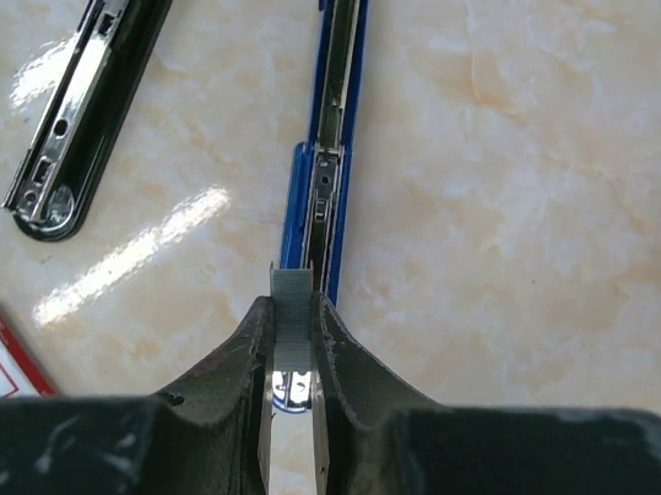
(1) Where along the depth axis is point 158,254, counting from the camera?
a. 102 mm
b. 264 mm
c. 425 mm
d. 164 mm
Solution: b
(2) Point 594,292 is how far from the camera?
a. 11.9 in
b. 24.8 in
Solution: a
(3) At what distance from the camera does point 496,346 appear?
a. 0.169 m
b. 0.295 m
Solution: b
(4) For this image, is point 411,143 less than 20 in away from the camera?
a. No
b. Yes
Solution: b
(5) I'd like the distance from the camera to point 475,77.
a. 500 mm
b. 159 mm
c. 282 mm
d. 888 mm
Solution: c
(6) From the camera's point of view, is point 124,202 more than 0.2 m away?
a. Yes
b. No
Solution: a
